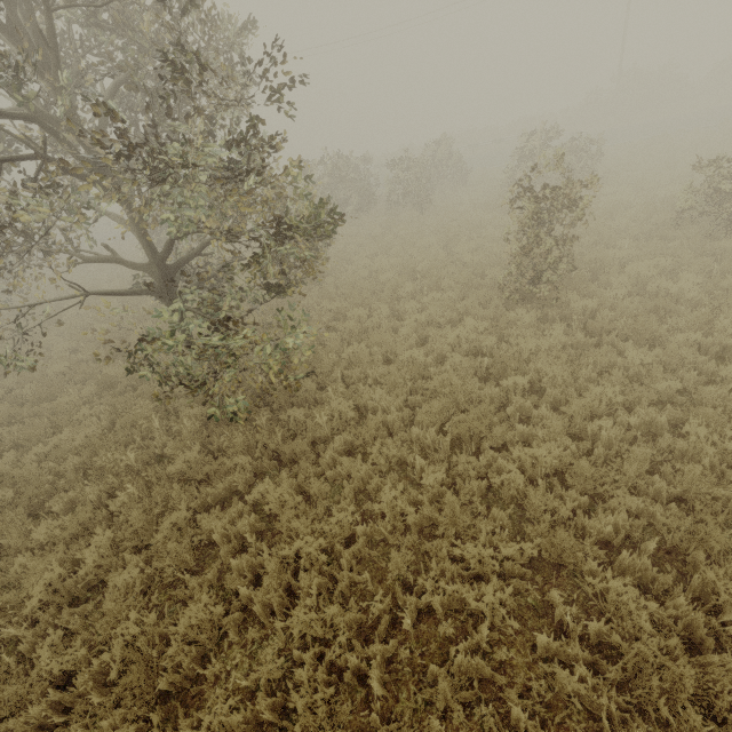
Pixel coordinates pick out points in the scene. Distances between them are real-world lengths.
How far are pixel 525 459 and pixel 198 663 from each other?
15.6 feet

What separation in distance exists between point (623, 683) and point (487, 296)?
7.50 metres

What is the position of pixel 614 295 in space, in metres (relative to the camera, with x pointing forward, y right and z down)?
(8.43, 5.73, -1.62)

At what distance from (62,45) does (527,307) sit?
11951 millimetres

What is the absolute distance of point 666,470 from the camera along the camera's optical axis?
15.5ft

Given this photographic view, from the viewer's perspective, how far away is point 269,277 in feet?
20.5

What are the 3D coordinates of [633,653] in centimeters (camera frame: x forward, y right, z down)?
(314, 229, 247)

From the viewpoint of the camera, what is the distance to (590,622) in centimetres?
360

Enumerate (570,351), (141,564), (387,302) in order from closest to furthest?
1. (141,564)
2. (570,351)
3. (387,302)

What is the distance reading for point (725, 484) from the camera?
15.1ft

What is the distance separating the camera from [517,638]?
12.0 ft

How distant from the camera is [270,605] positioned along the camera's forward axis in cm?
453

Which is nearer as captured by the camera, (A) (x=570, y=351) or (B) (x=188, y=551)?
(B) (x=188, y=551)

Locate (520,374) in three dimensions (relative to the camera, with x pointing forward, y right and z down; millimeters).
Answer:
(7078, 2997, 166)

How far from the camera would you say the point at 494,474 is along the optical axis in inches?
203

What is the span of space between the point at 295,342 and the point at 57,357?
1090 cm

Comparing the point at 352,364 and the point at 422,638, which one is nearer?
the point at 422,638

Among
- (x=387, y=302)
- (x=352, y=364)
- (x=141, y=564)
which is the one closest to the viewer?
(x=141, y=564)

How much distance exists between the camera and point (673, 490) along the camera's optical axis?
15.0 feet

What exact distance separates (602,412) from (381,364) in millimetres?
4169

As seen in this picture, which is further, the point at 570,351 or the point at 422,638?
the point at 570,351

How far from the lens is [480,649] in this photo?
3.85 m
